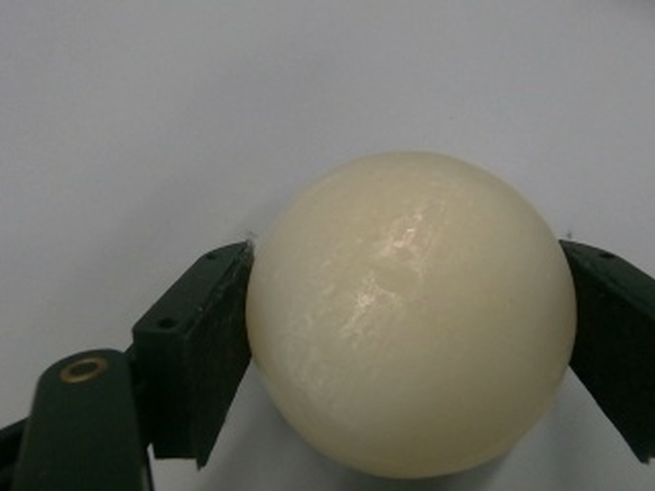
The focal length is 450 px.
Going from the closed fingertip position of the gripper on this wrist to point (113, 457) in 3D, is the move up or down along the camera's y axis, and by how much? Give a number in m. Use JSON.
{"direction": "down", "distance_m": 0.016}

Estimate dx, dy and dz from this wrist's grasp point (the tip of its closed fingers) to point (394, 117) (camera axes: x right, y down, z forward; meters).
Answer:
(0.004, -0.048, 0.028)

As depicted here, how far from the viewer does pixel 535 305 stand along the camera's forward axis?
0.074m

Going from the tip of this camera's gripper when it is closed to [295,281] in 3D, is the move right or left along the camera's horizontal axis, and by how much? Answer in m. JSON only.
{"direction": "left", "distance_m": 0.023}

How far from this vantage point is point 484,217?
7.7cm

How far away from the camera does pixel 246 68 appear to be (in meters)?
0.152

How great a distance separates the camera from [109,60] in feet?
0.516

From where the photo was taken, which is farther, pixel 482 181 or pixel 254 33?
pixel 254 33

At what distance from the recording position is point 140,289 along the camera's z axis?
0.125 meters

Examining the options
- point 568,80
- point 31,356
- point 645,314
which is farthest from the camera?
point 568,80

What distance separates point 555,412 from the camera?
10.8 centimetres

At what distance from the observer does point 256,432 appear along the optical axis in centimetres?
11.0

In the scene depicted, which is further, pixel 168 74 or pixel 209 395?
pixel 168 74

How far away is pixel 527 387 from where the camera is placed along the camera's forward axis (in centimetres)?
7.3

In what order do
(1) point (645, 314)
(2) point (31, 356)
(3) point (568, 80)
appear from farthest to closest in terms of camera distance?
(3) point (568, 80) > (2) point (31, 356) > (1) point (645, 314)

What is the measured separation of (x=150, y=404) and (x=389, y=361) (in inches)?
1.49

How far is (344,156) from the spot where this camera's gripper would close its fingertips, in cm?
4.4

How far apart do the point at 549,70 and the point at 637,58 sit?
31 millimetres

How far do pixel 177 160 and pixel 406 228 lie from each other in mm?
91

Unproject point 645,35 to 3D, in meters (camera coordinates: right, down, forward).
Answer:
(0.111, -0.073, 0.146)

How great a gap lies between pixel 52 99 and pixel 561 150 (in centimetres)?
16.6

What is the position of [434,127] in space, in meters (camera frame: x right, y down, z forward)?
(0.034, -0.037, 0.138)

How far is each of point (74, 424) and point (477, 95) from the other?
0.137 meters

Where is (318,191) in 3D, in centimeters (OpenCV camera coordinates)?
(-0.2, -1.1, 8.7)

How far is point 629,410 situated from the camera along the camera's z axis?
7.2cm

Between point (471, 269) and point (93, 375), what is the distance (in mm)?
60
